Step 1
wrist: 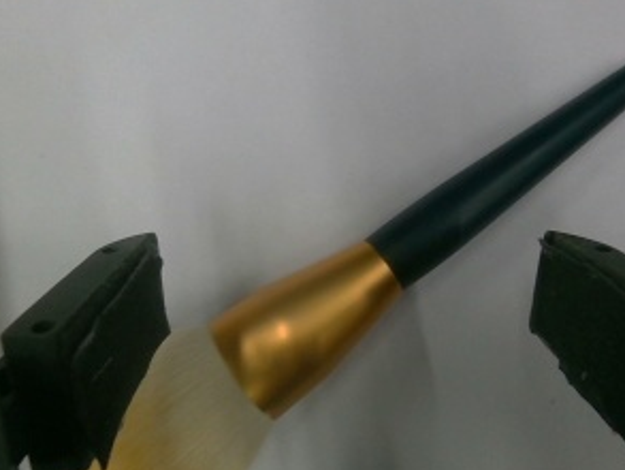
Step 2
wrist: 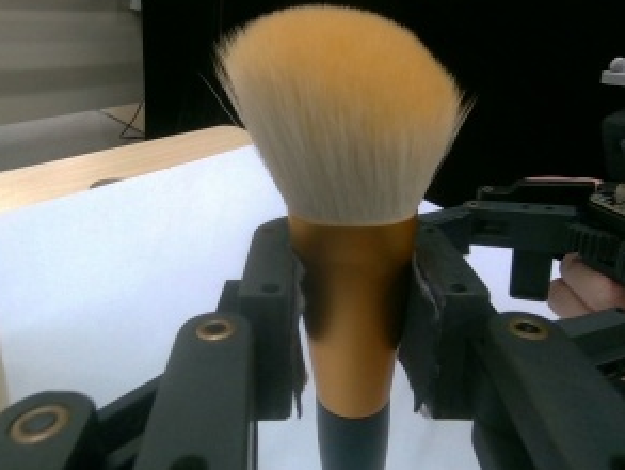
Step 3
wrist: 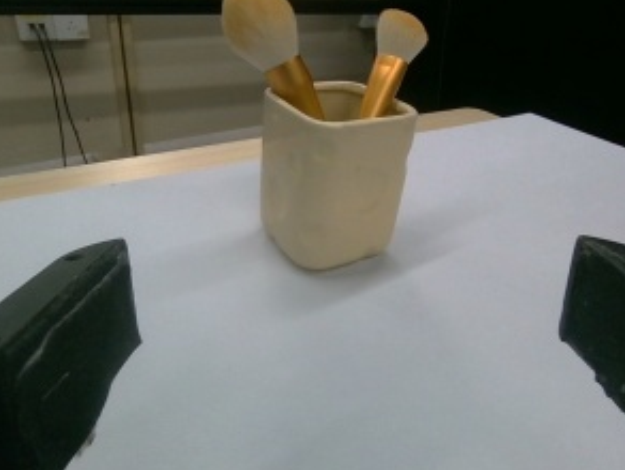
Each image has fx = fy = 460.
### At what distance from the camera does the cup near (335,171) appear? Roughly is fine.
28 cm

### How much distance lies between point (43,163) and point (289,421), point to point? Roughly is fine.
139 cm

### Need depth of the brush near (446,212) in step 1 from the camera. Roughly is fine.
12 cm

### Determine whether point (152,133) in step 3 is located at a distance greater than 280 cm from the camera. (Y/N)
N

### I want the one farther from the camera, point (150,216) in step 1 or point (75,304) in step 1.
point (150,216) in step 1

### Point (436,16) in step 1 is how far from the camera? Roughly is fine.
14 cm

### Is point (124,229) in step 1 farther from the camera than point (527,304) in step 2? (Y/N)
N

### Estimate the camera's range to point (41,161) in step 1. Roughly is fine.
14 cm

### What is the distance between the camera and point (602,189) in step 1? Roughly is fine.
13 cm

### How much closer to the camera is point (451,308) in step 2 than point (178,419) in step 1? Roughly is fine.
3 cm

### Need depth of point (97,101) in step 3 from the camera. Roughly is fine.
135 cm

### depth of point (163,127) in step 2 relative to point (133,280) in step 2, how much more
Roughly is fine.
107 cm

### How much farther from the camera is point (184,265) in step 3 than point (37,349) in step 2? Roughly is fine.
6 cm

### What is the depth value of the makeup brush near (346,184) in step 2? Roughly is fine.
8 cm

